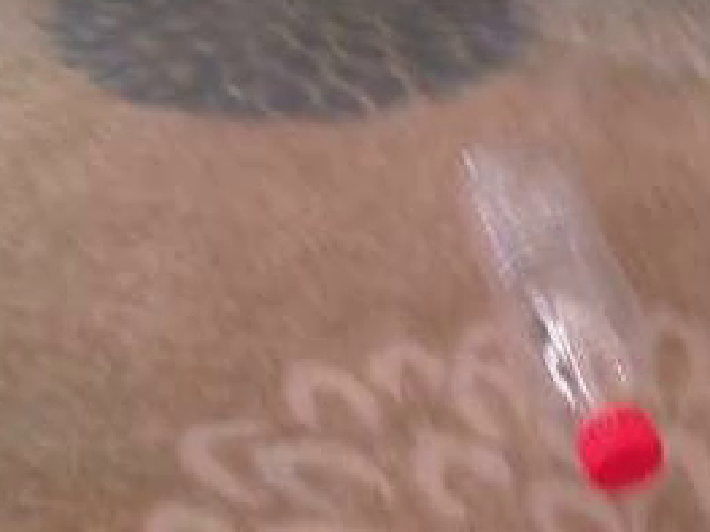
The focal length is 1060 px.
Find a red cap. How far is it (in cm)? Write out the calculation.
Location: (619, 444)
Endpoints: (600, 409), (636, 481)
Span in pixels = √((636 − 600)² + (481 − 409)²) = 80 px
Actual span ≈ 3.0 cm
Distance = focal length × actual span ÷ span in pixels = 1060 × 3.0 ÷ 80 = 39.8 cm
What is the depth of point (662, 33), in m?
0.80
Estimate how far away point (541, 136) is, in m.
0.67
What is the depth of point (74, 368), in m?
0.48
